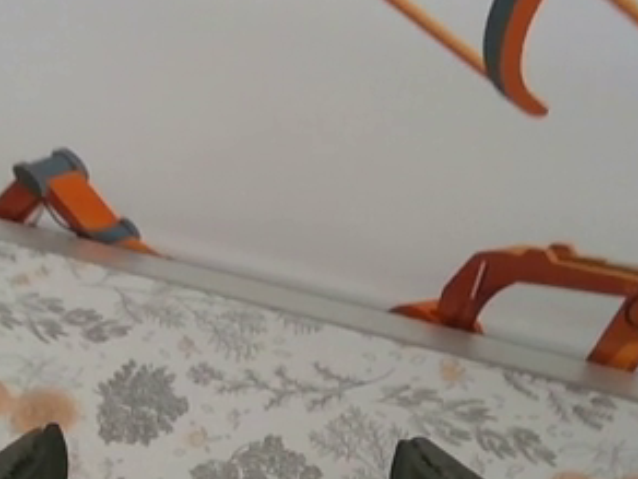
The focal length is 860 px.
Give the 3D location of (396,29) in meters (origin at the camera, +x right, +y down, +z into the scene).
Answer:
(0.039, -0.109, 0.474)

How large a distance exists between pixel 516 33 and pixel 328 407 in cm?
23.7

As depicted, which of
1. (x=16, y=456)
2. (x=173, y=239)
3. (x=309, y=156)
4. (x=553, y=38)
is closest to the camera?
(x=16, y=456)

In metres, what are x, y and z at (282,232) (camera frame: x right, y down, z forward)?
(-0.026, -0.004, 0.595)

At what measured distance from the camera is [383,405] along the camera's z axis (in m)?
0.532

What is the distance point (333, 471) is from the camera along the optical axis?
496 millimetres

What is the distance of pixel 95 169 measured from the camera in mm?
601

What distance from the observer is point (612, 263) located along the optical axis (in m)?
0.537

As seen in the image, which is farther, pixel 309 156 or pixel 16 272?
pixel 16 272

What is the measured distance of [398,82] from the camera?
49.4 centimetres

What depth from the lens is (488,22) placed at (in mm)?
458

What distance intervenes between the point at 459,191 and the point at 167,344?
20.9 centimetres

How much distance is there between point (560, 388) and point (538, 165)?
0.145 meters

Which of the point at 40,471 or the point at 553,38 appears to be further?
the point at 553,38

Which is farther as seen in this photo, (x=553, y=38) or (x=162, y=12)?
(x=162, y=12)

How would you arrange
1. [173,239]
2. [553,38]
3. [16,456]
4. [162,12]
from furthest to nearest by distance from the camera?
[173,239]
[162,12]
[553,38]
[16,456]

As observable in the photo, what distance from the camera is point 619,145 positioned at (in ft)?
1.591

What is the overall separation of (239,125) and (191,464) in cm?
21.0

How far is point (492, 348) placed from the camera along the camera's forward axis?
581 millimetres

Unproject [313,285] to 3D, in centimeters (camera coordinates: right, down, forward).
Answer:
(-0.5, 3.3, 61.5)

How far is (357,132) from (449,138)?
0.054m

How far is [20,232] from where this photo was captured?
2.084ft

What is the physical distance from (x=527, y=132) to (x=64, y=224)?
346mm
